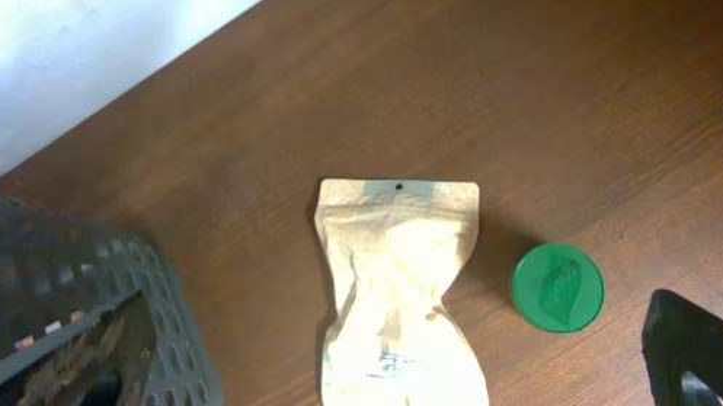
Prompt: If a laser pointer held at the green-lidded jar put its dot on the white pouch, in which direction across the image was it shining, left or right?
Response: left

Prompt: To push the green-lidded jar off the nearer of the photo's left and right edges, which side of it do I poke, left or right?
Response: left

